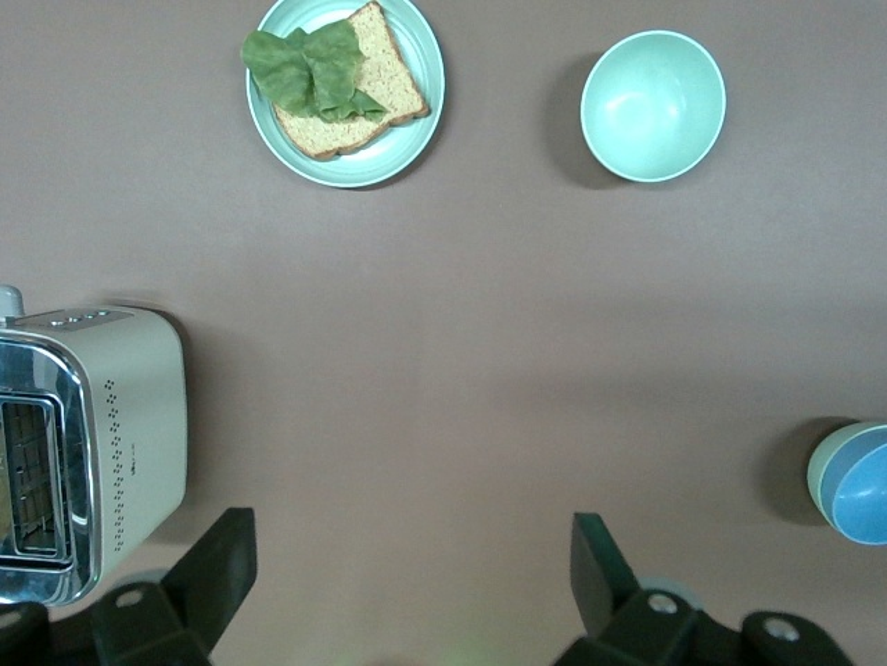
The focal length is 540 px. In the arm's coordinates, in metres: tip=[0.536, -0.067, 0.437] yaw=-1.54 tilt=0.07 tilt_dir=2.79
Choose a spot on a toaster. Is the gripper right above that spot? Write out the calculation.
Toaster: at (93, 419)
Spot straight below the gripper: (449, 334)
Gap right in the image ≈ -0.299 m
Gap up in the image ≈ -0.046 m
Image right, in the arm's axes = (cos(yaw), sin(yaw)) = (cos(-1.54), sin(-1.54)) = (0.031, -1.000)
Image up, in the arm's axes = (-sin(yaw), cos(yaw)) = (1.000, 0.031)
Move = gap right × image right + gap up × image up = -0.299 × (0.031, -1.000) + (-0.046) × (1.000, 0.031) = (-0.055, 0.298) m
Target = tip + move = (0.536, -0.067) + (-0.055, 0.298) = (0.481, 0.231) m
Distance to move = √((-0.055)² + 0.298²) = 0.303 m
Lined up (within 0.02 m)? 0.303 ≥ 0.02, so no
